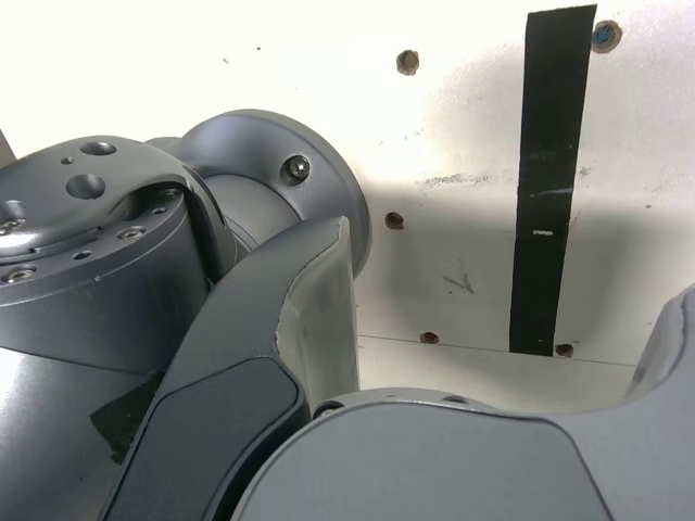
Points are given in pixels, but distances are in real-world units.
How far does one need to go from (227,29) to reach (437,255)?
132 millimetres

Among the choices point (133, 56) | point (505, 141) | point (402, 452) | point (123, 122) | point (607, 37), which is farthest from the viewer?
point (123, 122)

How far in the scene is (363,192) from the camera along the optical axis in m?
0.191

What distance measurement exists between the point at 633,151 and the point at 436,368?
0.462ft

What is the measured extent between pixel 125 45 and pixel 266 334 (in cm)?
17.7

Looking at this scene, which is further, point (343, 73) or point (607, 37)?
point (343, 73)

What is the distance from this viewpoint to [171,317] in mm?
115

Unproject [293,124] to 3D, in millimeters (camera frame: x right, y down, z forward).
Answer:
(-21, -58, 180)

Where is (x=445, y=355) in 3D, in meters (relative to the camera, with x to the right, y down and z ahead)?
(0.055, 0.051, 0.228)

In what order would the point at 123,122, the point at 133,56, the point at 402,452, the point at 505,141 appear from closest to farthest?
1. the point at 402,452
2. the point at 505,141
3. the point at 133,56
4. the point at 123,122

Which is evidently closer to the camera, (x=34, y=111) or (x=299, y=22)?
(x=299, y=22)

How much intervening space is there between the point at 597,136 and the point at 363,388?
0.184 m

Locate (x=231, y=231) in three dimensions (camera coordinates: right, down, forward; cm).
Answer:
(-4.0, -1.1, 15.2)

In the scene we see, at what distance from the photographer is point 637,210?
0.160 metres

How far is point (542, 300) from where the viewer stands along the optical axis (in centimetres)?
19.2

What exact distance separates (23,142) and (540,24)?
267 mm

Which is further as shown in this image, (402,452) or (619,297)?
(619,297)

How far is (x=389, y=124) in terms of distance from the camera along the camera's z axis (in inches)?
6.75

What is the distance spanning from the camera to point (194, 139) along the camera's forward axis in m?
0.187

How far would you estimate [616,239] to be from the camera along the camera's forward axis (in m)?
0.168

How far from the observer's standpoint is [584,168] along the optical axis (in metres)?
0.158

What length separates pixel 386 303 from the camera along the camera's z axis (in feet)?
0.726

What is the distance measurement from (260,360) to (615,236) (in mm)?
156
